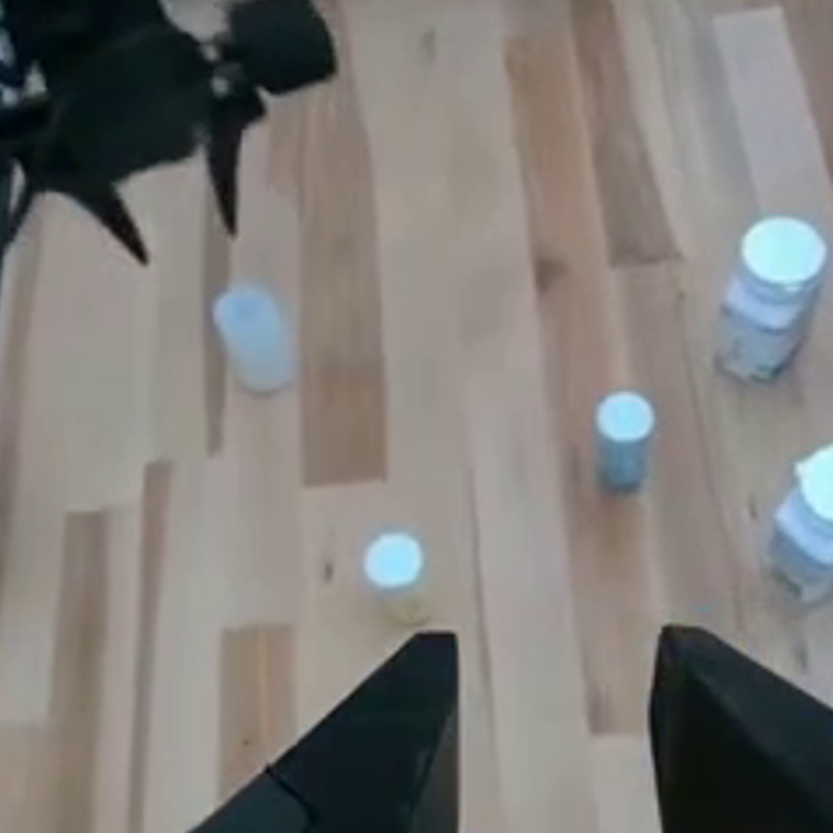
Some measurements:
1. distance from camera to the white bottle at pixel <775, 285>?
Approx. 53.1 cm
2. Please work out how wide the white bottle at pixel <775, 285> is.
Approx. 4.2 cm
